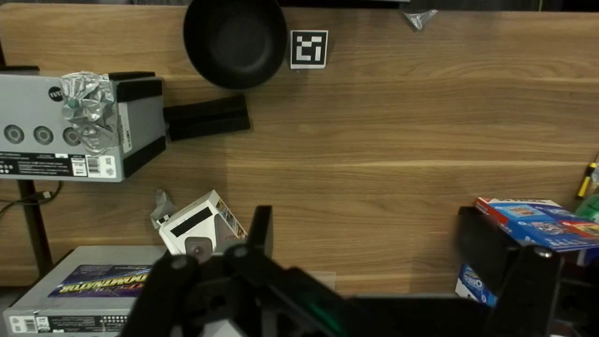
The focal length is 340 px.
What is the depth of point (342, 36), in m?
0.632
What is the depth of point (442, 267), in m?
0.790
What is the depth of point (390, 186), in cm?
72.5
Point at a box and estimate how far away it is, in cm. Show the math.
Location: (204, 220)
Edge pixels: (169, 251), (231, 212)
Size in the image = √((231 - 169)² + (251 - 212)²) = 73 px
Physical size ≈ 14.2 cm
Distance = focal length × physical size / size in the image = 340 × 14.2 / 73 = 66.1 cm
